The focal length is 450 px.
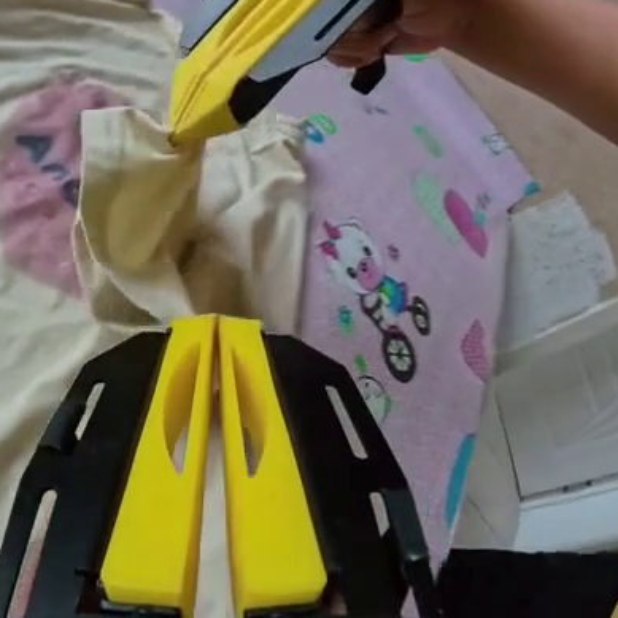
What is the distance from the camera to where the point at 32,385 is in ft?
0.667

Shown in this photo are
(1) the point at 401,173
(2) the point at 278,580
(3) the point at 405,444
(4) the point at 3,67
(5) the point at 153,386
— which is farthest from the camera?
(1) the point at 401,173

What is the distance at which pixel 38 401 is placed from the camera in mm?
201

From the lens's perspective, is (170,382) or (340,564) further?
(170,382)

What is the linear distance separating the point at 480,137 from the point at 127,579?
1.052 m

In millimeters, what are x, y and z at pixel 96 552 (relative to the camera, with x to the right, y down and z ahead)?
(-33, 39, 59)

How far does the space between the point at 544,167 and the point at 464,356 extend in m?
0.625

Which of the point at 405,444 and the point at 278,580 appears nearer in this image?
the point at 278,580

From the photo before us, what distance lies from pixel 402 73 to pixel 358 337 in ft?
2.552

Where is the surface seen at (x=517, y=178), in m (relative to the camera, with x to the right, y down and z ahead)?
(0.472, -0.288, 0.942)

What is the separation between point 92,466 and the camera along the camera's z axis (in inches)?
2.83

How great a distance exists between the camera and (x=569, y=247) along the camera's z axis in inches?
37.16

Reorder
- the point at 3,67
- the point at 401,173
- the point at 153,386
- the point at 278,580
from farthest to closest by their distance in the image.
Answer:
the point at 401,173 > the point at 3,67 > the point at 153,386 > the point at 278,580

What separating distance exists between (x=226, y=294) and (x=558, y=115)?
35.41 inches

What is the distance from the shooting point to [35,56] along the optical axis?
0.983 ft

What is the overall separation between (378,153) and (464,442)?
0.411 meters

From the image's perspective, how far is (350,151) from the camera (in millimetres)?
576

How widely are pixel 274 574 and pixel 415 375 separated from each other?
1.290ft

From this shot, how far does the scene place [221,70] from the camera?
14.7cm

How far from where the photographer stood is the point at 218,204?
34.2cm

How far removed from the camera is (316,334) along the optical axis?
369 mm

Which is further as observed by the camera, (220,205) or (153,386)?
(220,205)

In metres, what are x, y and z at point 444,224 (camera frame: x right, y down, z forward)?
(0.207, -0.127, 0.667)
